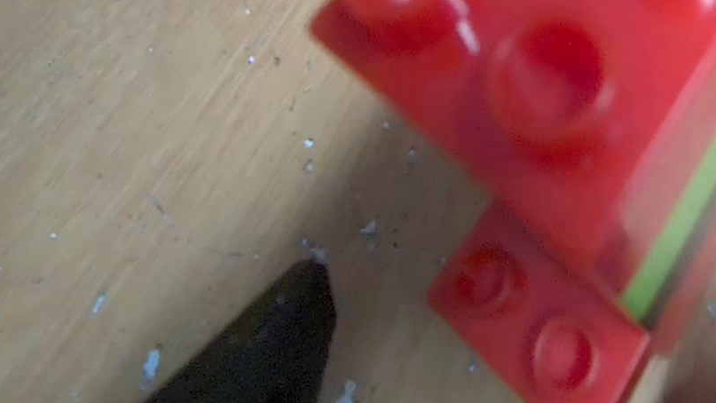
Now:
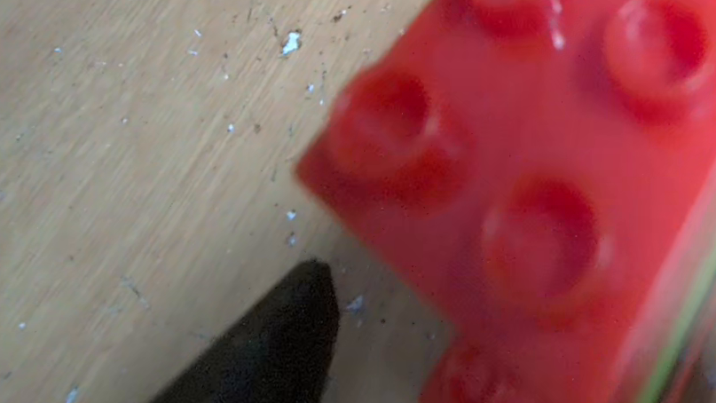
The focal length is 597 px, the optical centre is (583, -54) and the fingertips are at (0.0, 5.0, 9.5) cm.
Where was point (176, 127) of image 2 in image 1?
[199, 57]
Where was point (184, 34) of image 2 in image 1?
out of view
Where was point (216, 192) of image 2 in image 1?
[237, 119]
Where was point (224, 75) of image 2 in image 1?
[246, 9]
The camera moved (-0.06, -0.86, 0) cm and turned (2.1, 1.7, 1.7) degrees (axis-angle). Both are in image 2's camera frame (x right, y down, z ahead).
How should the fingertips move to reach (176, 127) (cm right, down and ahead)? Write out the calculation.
Match in image 1: (199, 57)
Lens distortion: small, but non-square pixels can throw off triangulation
Estimated depth: about 18.2 cm
Right of the camera: about -12.5 cm
Down from the camera: about 5.2 cm
Offset = (right, down, depth) - fingertips = (-12.5, 5.2, 18.2) - (0.0, 5.0, 9.5) = (-12.5, 0.2, 8.7) cm
Between the fingers? no
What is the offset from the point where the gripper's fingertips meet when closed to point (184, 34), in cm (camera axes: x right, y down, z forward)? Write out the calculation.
Match in image 1: out of view, so can't triangulate
Estimated depth: about 20.1 cm
Right of the camera: about -13.5 cm
Down from the camera: about 2.8 cm
Offset = (right, down, depth) - fingertips = (-13.5, 2.8, 20.1) - (0.0, 5.0, 9.5) = (-13.5, -2.2, 10.6) cm
Between the fingers? no
